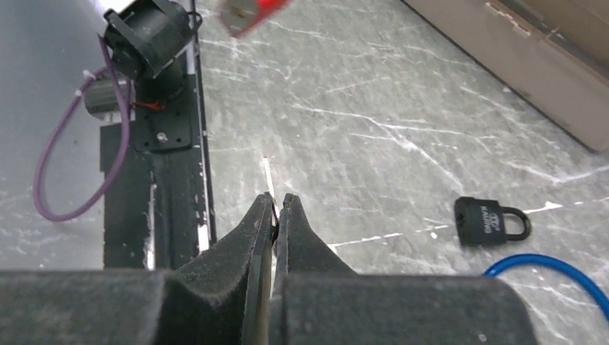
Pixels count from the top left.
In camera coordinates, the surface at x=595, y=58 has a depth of 47 cm.
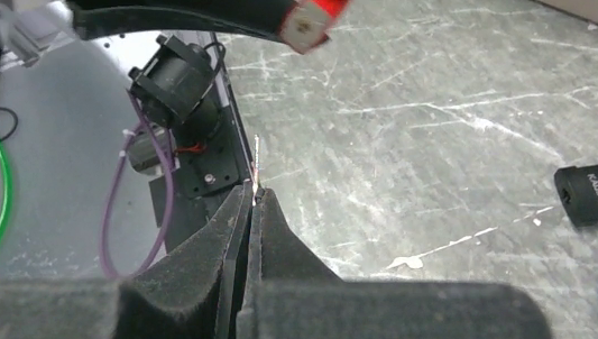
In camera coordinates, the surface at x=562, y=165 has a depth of 52 cm.
